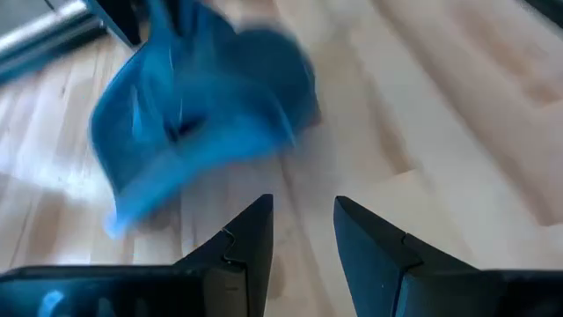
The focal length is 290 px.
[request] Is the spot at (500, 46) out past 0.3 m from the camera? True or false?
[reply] False.
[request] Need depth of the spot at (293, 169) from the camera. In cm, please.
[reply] 21.9 cm.
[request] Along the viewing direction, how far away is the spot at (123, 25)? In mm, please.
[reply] 189 mm.
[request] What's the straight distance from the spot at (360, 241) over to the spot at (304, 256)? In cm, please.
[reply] 11.1 cm.
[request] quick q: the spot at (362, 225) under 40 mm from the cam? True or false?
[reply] False.
